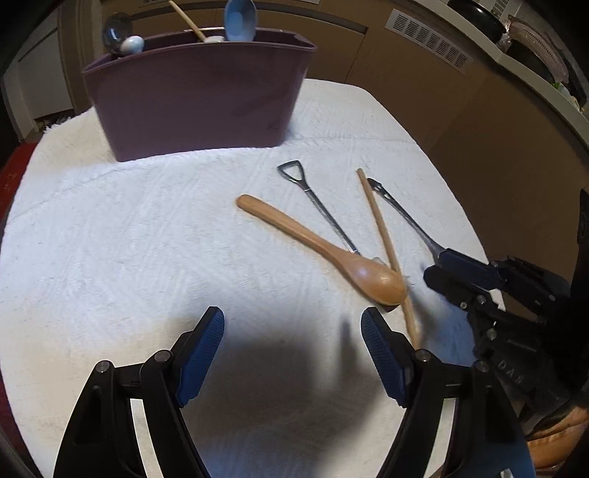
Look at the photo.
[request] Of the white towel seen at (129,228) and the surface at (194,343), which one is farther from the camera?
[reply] white towel seen at (129,228)
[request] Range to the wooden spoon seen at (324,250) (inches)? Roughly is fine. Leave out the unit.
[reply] 6
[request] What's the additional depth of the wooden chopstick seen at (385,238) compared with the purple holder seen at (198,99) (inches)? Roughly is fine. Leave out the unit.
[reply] 2
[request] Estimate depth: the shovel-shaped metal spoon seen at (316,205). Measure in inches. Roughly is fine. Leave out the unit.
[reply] 7
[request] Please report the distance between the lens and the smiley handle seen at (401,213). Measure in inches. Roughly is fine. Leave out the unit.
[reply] 8
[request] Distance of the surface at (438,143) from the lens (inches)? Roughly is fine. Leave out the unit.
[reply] 26
